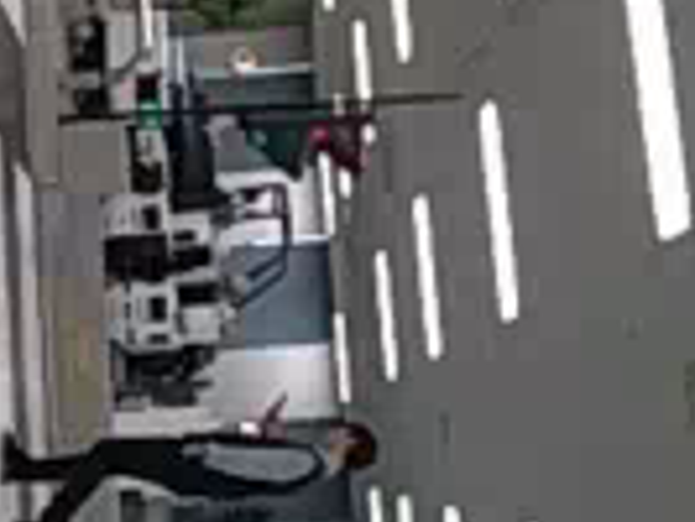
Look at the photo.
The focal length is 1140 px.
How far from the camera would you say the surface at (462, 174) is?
About 7.75 m.
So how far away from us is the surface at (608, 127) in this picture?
About 5.03 m.
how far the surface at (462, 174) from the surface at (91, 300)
About 2.65 m.
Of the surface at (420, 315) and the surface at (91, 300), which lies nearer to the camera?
The surface at (91, 300).
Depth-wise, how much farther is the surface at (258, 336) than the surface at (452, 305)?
About 3.91 m.
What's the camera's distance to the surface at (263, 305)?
About 12.32 m.
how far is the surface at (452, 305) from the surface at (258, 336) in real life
About 4.29 m.
